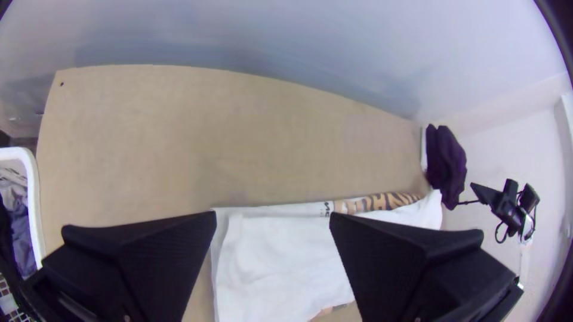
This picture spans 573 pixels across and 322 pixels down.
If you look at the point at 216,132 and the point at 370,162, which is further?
the point at 370,162

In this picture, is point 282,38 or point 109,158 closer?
point 109,158

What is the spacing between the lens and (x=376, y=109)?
18.27 inches

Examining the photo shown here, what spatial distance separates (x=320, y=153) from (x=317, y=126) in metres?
0.05

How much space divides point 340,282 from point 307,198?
0.17 m

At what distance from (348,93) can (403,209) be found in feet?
1.38

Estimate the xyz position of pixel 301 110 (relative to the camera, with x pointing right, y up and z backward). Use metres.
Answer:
(0.049, 0.093, -0.339)

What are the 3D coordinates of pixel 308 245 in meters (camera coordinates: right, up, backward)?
(0.055, -0.121, -0.289)

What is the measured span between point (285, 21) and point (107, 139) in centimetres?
35.9

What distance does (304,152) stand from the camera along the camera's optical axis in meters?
0.32

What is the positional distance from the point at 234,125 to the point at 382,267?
0.25 meters

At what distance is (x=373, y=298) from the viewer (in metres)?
0.06

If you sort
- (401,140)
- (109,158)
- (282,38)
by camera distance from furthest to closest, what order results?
(401,140) → (282,38) → (109,158)

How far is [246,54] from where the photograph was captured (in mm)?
415

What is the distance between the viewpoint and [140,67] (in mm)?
224

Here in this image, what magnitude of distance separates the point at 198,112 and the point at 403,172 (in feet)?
1.67

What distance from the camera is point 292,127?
0.32 metres

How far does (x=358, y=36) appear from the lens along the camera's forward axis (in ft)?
1.19

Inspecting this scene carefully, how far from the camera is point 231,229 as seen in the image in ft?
0.81

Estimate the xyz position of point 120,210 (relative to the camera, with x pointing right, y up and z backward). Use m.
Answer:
(-0.175, -0.053, -0.188)

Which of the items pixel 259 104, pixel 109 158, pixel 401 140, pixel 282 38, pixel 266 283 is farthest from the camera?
pixel 401 140

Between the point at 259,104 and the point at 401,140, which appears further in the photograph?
the point at 401,140

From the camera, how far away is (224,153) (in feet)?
0.86
